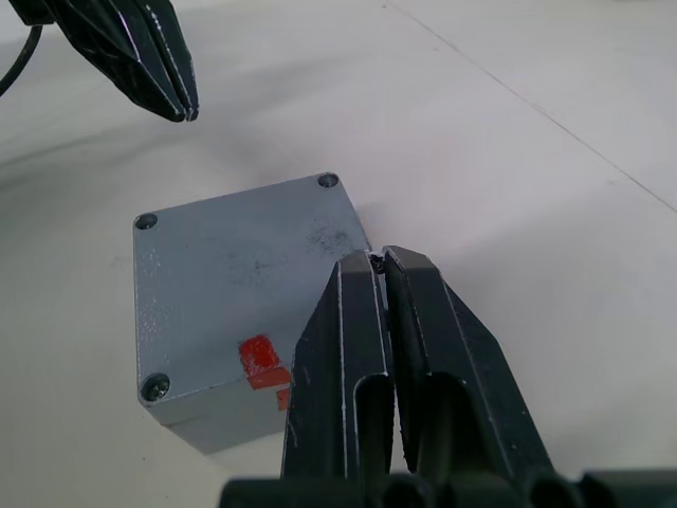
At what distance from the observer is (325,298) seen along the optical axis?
75 mm

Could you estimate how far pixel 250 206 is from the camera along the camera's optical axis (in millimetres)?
145

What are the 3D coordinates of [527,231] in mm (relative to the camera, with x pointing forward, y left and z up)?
(212, -95, 10)

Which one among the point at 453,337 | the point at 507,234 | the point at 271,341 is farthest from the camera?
the point at 507,234

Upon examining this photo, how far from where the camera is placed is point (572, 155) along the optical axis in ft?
0.83

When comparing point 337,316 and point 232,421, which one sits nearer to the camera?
point 337,316

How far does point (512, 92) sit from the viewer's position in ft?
0.97

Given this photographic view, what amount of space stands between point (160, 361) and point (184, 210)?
0.184 ft

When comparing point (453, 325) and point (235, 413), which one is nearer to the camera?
point (453, 325)

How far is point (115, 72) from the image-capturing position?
5.03 inches

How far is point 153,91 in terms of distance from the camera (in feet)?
0.41

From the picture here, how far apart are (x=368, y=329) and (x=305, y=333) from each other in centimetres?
1.1

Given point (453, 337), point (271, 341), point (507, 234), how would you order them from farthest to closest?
point (507, 234) → point (271, 341) → point (453, 337)

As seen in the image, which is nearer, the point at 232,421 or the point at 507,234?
the point at 232,421

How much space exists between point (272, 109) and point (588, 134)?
8.14 inches

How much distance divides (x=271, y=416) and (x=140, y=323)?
5.0 centimetres

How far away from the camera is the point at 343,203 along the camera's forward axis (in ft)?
0.48

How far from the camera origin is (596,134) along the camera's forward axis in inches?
10.51

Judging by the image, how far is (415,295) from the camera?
0.237ft

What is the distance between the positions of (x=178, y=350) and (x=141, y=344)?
11 mm

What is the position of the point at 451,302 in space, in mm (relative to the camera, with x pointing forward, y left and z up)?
(71, -19, -9)

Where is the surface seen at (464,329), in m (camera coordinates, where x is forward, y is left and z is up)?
(0.067, -0.020, -0.013)
